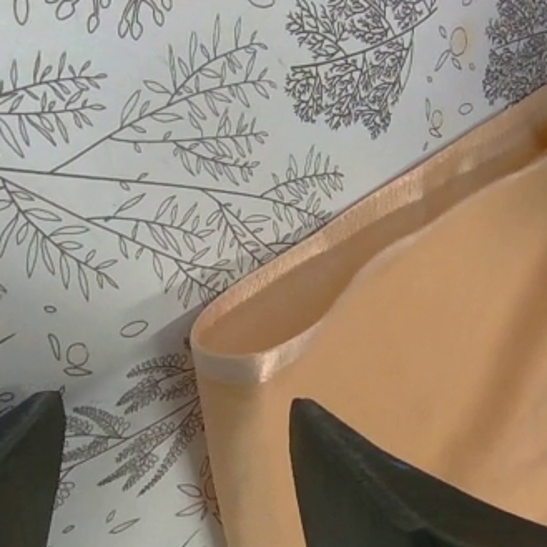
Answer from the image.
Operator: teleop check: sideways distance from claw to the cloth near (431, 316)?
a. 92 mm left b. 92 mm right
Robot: b. 92 mm right
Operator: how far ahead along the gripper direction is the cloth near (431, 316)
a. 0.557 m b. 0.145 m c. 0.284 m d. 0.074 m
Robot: d. 0.074 m
